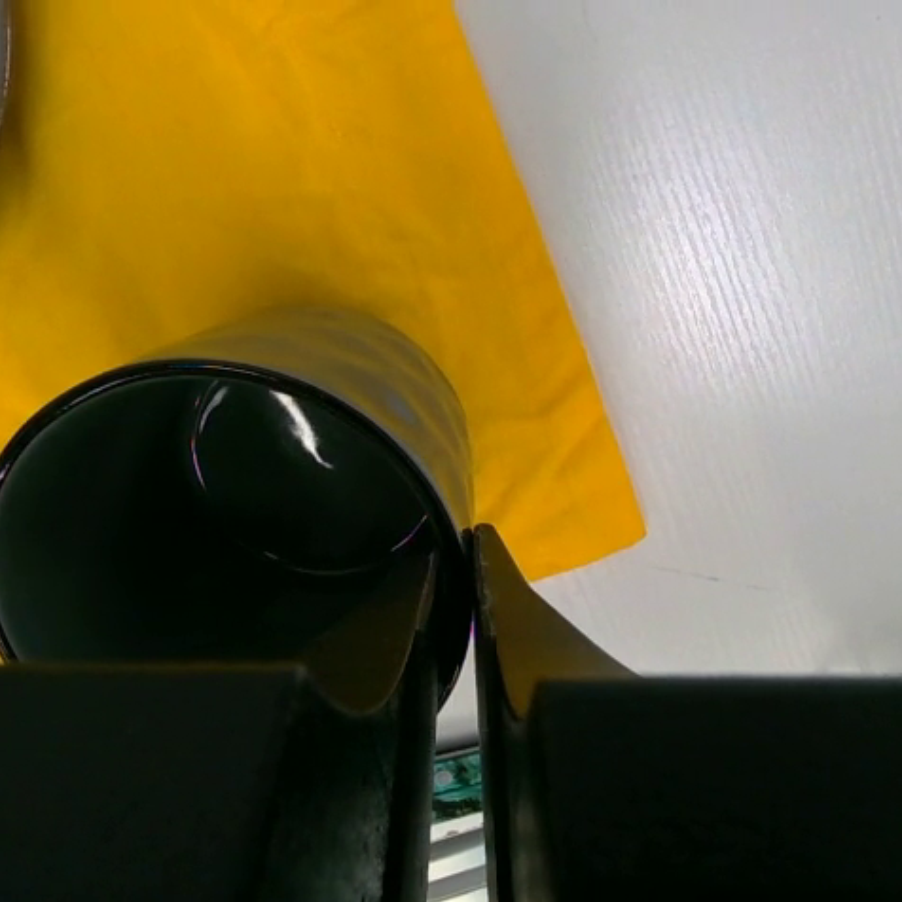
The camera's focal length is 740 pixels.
Would a small pan to the left move the yellow cloth seen at x=211, y=162 closer to the edge of the picture? no
Turning the image 90 degrees counterclockwise, in which half would the yellow cloth seen at x=211, y=162 land, bottom or top? bottom
